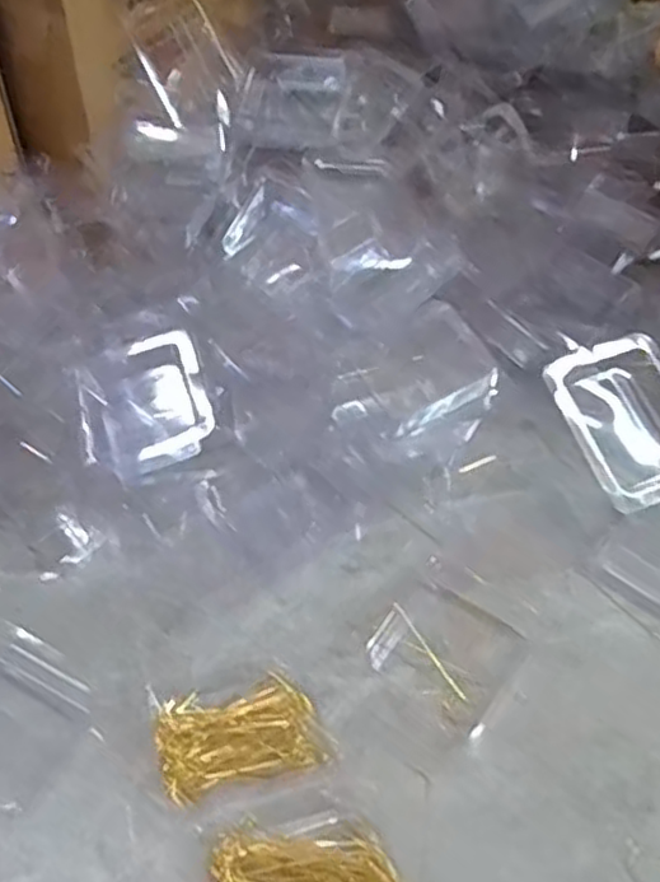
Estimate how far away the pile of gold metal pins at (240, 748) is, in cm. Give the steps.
Endpoints: (156, 758), (316, 711)
True span ≈ 7.6 cm
Span in the image = √((316 - 156)² + (758 - 711)²) = 167 px
Focal length ≈ 820 px
Depth = focal length · true span / span in the image = 820 · 7.6 / 167 = 37.3 cm
